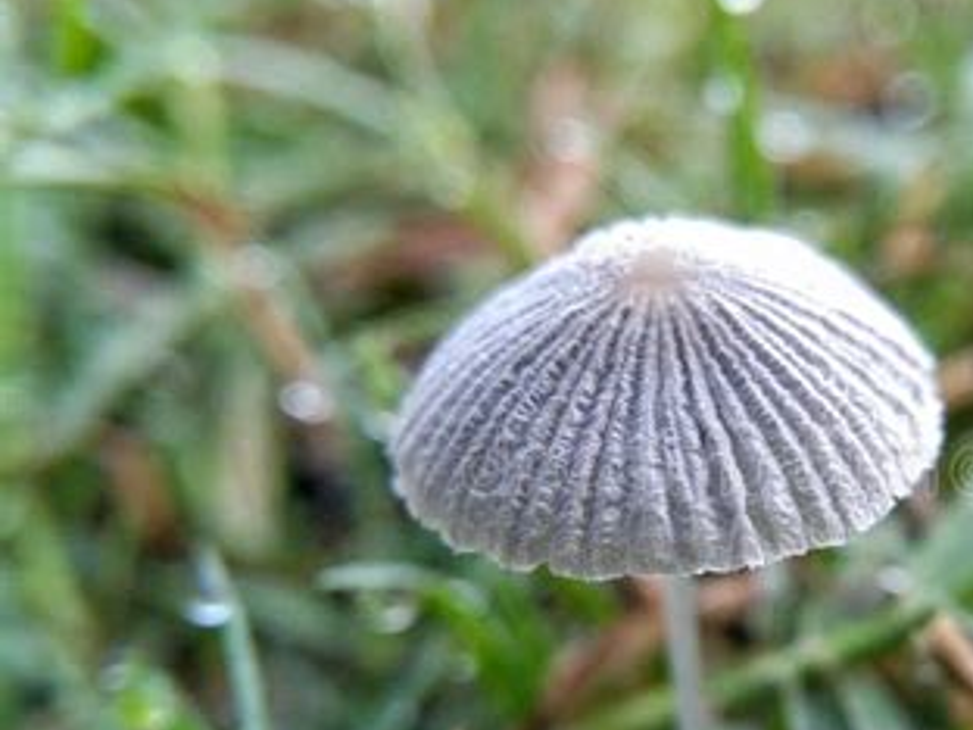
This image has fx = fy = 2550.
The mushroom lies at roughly 8.7 centimetres from the camera.
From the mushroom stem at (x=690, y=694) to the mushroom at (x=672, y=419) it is 1.8 centimetres.
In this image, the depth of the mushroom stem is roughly 10.1 centimetres.
